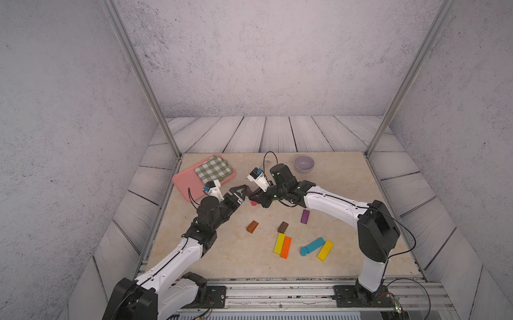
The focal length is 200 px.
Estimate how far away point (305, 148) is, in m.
1.256
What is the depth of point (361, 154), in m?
1.239
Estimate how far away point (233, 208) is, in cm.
72.4
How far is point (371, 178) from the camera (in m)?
1.120
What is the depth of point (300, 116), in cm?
108.5
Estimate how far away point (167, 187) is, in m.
1.135
